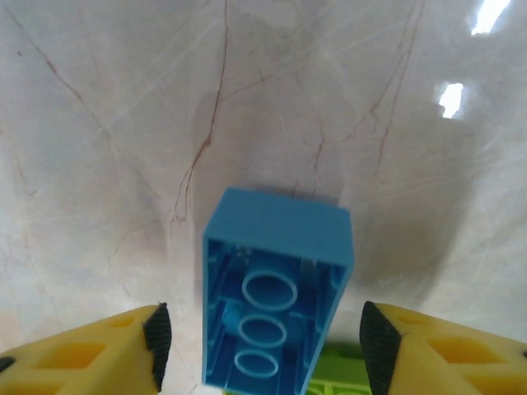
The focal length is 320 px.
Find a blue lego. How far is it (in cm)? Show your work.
Pixel: (278, 259)
Edges: (203, 284), (335, 308)
Size in pixels = √((335 − 203)² + (308 − 284)²) = 134 px
True size ≈ 2.9 cm
Depth = focal length × true size ÷ size in pixels = 320 × 2.9 ÷ 134 = 6.9 cm
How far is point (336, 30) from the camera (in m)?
0.063
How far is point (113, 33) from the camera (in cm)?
7.1
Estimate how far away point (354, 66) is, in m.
0.065
